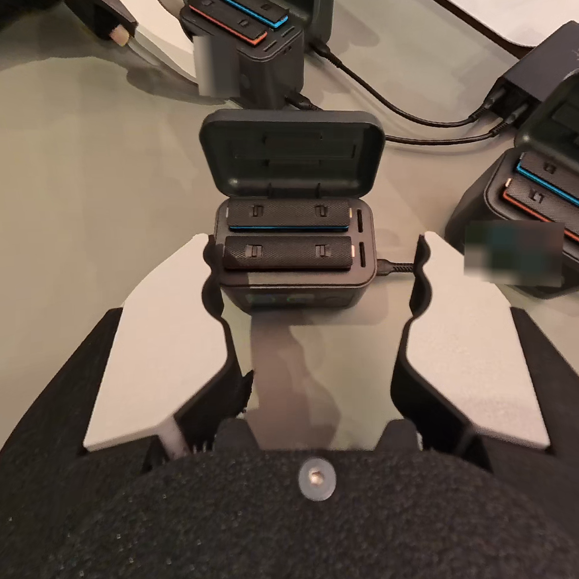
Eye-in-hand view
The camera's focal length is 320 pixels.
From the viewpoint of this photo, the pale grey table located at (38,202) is 22 centimetres away.
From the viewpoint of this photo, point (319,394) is 18 centimetres away.
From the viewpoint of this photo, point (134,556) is 5 centimetres away.
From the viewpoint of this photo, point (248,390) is 18 centimetres away.
